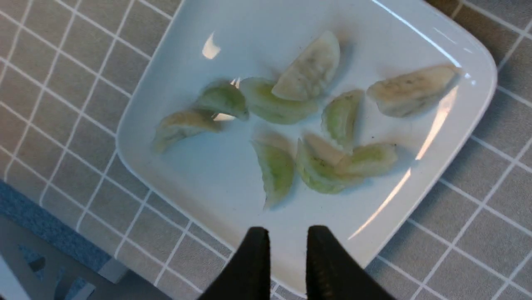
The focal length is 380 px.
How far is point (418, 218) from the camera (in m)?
0.300
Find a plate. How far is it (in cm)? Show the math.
Location: (233, 40)
Edge pixels: (176, 16), (425, 194)
Span in pixels = √((425 − 176)² + (194 − 16)²) = 306 px
Real span ≈ 24.5 cm
Distance = focal length × real span ÷ span in pixels = 380 × 24.5 ÷ 306 = 30.4 cm
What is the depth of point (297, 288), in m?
0.328
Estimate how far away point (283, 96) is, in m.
0.292
